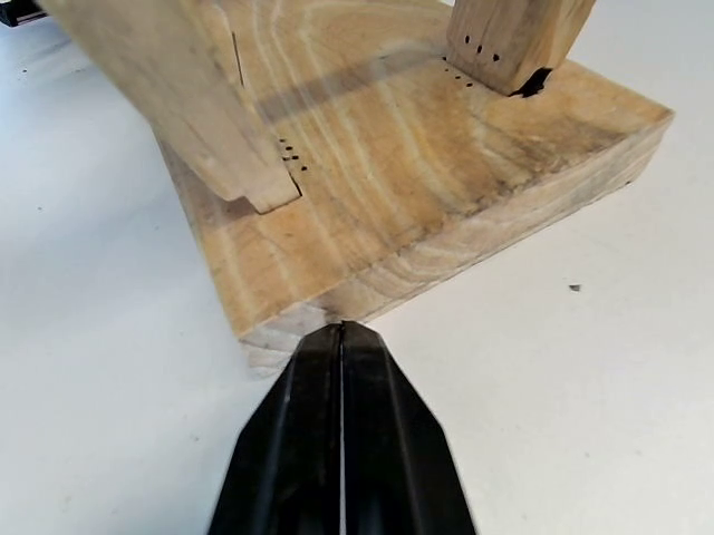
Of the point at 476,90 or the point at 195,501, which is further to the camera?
the point at 476,90

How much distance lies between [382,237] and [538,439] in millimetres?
70

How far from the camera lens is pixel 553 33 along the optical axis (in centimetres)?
11.4

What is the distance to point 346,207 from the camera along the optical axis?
10.5cm

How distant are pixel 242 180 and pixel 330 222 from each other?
1.07 inches

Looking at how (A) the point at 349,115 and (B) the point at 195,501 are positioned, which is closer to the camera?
(B) the point at 195,501

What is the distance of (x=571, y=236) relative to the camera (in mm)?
124

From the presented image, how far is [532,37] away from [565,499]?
0.143 meters

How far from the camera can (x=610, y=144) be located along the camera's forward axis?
0.107 m

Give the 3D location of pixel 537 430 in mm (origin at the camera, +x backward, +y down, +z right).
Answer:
(-94, 37, 52)

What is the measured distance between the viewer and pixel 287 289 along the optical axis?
0.091 m

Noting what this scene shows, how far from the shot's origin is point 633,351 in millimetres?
103

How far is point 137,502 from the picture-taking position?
0.093 metres

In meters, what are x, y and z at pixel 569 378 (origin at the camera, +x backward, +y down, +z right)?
(-0.100, 0.024, 0.065)

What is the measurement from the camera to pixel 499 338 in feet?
0.355

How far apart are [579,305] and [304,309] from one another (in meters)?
0.090

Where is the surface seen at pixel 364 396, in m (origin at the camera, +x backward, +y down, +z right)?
(-0.066, 0.019, 0.003)

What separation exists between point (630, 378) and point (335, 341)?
0.089 metres

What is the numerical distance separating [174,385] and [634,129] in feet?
0.558

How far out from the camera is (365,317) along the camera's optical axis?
0.108m
